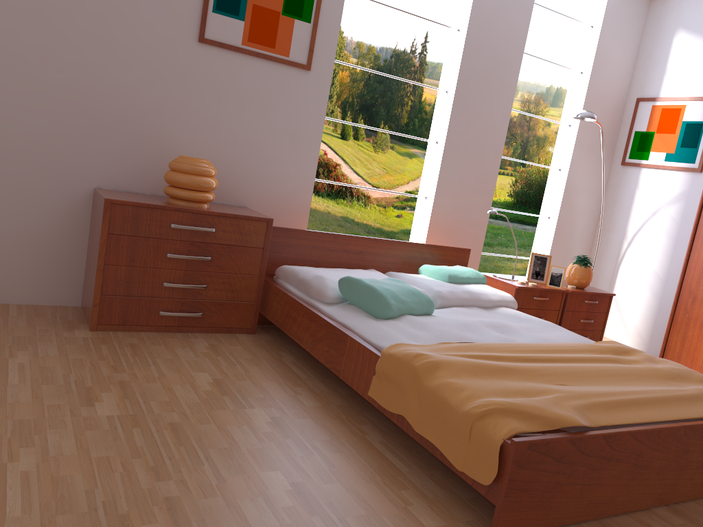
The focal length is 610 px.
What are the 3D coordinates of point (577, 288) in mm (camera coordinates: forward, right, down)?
(4011, 1486, 165)

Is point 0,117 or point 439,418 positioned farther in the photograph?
point 0,117

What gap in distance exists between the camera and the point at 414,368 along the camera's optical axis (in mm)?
2065

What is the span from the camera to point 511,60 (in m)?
4.13

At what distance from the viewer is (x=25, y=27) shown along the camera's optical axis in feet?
9.11

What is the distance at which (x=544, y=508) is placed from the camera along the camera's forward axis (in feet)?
5.79

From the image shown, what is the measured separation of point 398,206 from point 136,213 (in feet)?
12.5

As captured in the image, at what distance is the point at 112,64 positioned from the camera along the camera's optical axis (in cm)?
298

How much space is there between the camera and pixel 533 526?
1.76 m

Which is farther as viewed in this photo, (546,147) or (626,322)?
(546,147)

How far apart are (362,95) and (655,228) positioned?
9.60ft

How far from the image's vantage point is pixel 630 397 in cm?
211

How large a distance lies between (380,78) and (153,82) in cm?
327

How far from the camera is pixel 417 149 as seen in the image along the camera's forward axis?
6226 mm

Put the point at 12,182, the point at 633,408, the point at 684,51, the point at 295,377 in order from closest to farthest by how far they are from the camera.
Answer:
the point at 633,408 → the point at 295,377 → the point at 12,182 → the point at 684,51

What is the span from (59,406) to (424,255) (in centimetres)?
236

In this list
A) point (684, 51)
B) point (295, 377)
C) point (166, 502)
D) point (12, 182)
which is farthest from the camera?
point (684, 51)

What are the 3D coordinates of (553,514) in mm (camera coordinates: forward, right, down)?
(1792, 595, 738)

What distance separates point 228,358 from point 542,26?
517 cm

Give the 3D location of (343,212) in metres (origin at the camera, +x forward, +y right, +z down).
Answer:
(6.11, -0.08, -0.51)

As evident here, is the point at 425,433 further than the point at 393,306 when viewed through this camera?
No

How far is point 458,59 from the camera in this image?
396cm

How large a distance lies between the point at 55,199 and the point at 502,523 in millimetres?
2505
